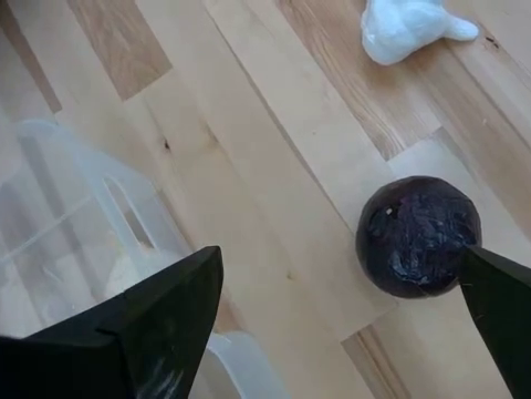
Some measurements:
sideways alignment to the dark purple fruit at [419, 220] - right by 4.5cm
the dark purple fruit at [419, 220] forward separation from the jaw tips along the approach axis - 6.7cm
